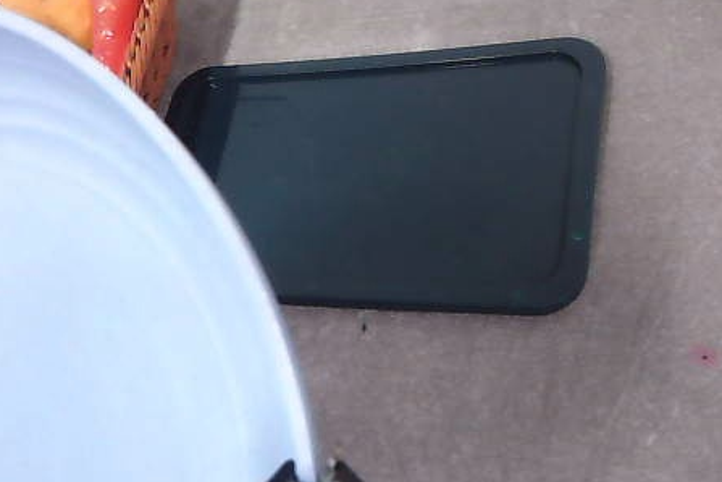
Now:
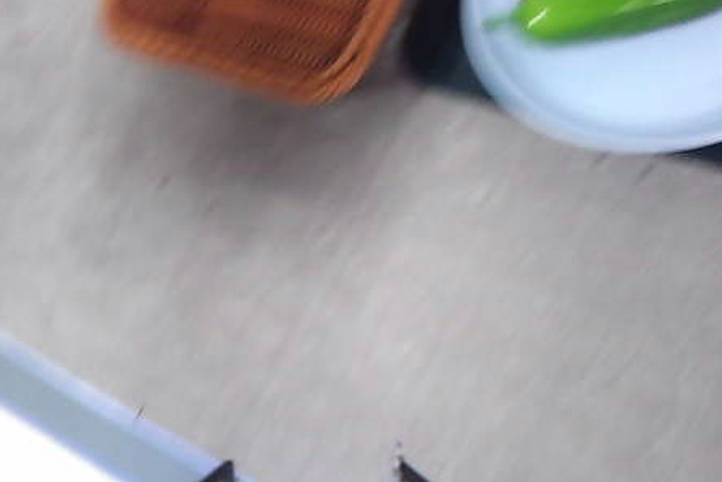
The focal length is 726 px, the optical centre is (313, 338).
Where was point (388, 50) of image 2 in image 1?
hidden
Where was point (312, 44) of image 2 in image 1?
hidden
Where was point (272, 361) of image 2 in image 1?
out of view
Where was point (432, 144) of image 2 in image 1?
hidden
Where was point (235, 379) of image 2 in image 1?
out of view
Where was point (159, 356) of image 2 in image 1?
out of view
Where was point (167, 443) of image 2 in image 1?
out of view
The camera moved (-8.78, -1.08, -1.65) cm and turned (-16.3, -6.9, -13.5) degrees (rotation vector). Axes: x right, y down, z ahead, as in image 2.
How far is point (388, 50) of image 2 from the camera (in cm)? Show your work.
Same point in image 1: hidden, so can't triangulate
Depth by eye ~ 45.0 cm
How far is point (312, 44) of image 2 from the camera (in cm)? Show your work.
Same point in image 1: hidden, so can't triangulate
Depth by eye ~ 45.6 cm
